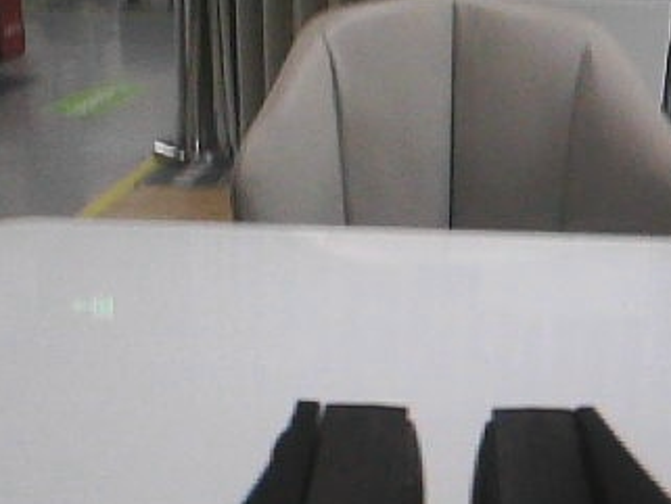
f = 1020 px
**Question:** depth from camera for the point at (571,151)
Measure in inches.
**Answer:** About 43 in from the camera.

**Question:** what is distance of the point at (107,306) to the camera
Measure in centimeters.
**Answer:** 72 cm.

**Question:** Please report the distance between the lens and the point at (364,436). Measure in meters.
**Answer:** 0.10 m, roughly.

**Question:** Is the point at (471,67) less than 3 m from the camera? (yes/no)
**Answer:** Yes

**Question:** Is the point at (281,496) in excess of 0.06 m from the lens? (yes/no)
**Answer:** Yes

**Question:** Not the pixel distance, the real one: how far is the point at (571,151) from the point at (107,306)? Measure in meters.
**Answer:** approx 0.58 m

